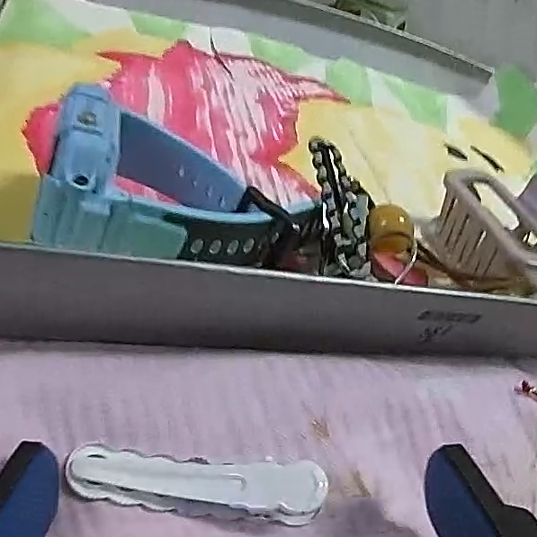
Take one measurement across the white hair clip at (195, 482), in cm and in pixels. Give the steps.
Physical size ≈ 1.3 cm
Edges: (193, 516), (198, 459)
Size in the image = √((198 - 193)² + (516 - 459)²) = 57 px
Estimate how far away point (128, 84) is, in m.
0.236
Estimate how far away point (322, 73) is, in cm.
31.7
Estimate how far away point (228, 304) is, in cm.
13.5
